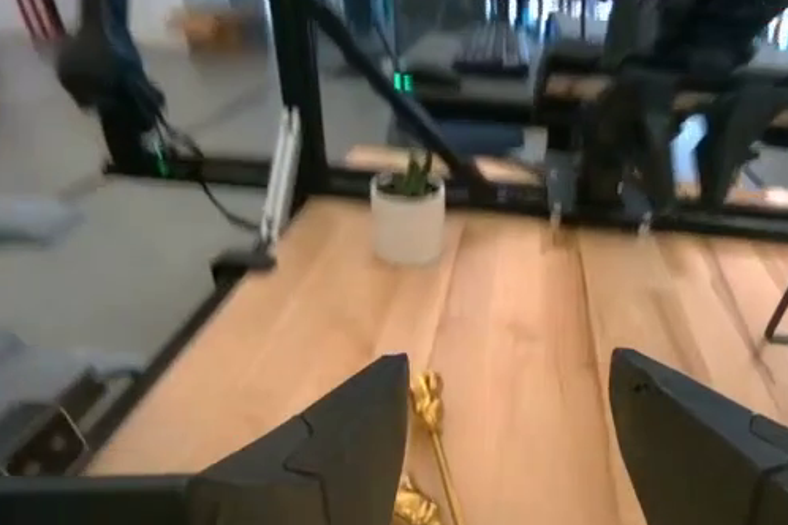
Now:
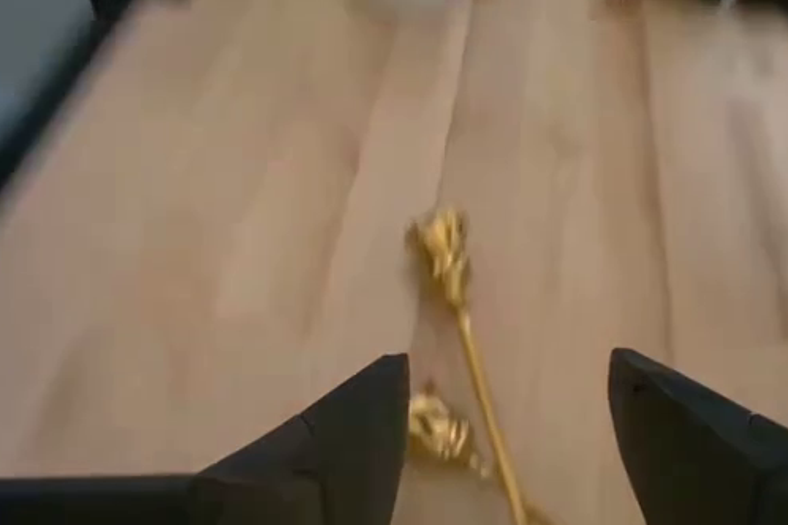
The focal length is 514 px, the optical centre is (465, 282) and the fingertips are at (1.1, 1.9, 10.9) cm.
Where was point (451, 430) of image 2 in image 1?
[422, 507]
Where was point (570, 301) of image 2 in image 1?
[524, 428]
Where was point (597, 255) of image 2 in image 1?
[546, 398]
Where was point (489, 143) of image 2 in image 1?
[464, 335]
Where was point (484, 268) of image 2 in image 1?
[458, 412]
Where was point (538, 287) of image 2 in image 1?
[498, 419]
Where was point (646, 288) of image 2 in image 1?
[587, 418]
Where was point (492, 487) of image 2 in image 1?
out of view
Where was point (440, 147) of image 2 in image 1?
[428, 339]
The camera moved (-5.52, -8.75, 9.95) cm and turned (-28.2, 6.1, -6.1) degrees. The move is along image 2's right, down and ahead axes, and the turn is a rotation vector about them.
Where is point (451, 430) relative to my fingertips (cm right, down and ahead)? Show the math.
Same point in image 1: (422, 507)
Lens distortion: small
Without the rotation = (422, 507) rotated by (28.2, -6.1, 6.1) degrees = (362, 234)
Shift in y = 234 − 430 = -196 px
Pixels from centre = 234 − 282 = -48 px
Depth = (focal length × move down − pixels from centre × move ahead) ÷ shift = (514 × (-8.75) − (-48) × 9.95) ÷ (-196) = (-4497.5 − (-477.6)) ÷ (-196) = -4019.9 ÷ (-196) = 20.5 cm
Right of the camera = (x − centre x) × depth ÷ focal length = (451 − 465) × 20.5 ÷ 514 = -0.6 cm
Down from the camera = (y − centre y) × depth ÷ focal length = (430 − 282) × 20.5 ÷ 514 = 5.9 cm
From the fingertips = (right, down, depth) − fingertips = (-0.6, 5.9, 20.5) − (1.1, 1.9, 10.9) = (-1.7, 4.0, 9.6) cm
Between the fingers? no
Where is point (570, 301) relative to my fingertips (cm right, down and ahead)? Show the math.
Same point in image 1: (524, 428)
Lens distortion: small
Without the rotation = (524, 428) rotated by (28.2, -6.1, 6.1) degrees = (466, 172)
Shift in y = 172 − 301 = -129 px
Pixels from centre = 172 − 282 = -110 px
Depth = (focal length × move down − pixels from centre × move ahead) ÷ shift = (514 × (-8.75) − (-110) × 9.95) ÷ (-129) = (-4497.5 − (-1094.5)) ÷ (-129) = -3403 ÷ (-129) = 26.4 cm
Right of the camera = (x − centre x) × depth ÷ focal length = (570 − 465) × 26.4 ÷ 514 = 5.4 cm
Down from the camera = (y − centre y) × depth ÷ focal length = (301 − 282) × 26.4 ÷ 514 = 1.0 cm
From the fingertips = (right, down, depth) − fingertips = (5.4, 1.0, 26.4) − (1.1, 1.9, 10.9) = (4.3, -0.9, 15.5) cm
Between the fingers? no
